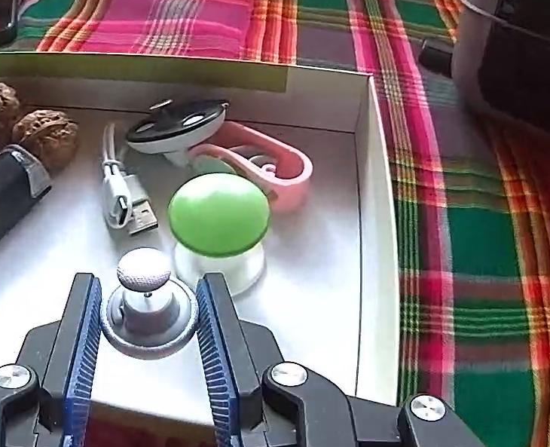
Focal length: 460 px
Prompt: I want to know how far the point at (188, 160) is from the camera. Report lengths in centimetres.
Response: 19.2 cm

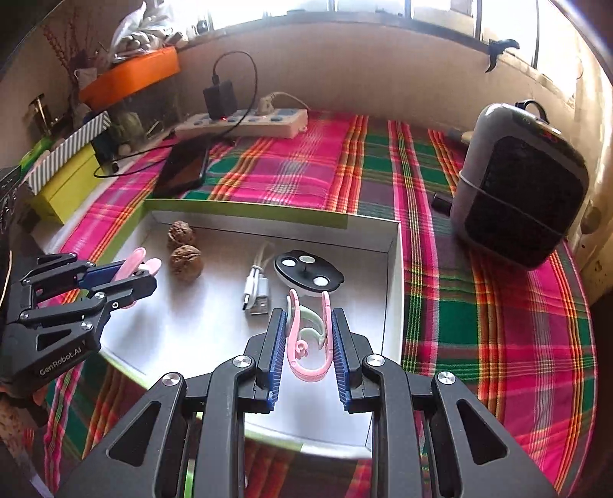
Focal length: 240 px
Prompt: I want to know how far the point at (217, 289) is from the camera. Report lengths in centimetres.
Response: 17.0 cm

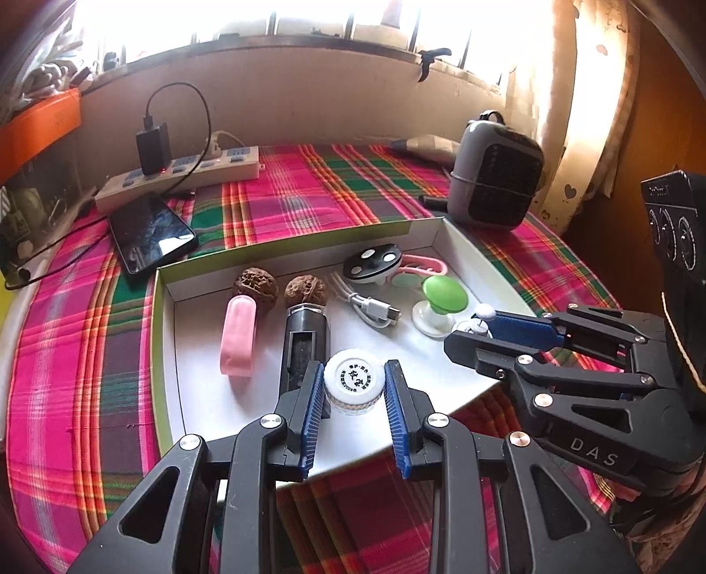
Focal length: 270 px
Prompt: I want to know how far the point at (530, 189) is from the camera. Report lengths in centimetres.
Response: 25.9 cm

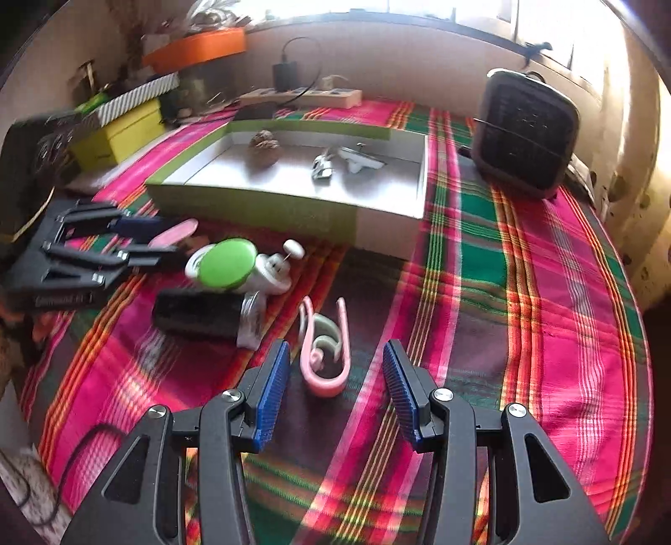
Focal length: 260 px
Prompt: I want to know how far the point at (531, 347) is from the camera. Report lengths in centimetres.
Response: 12.1 cm

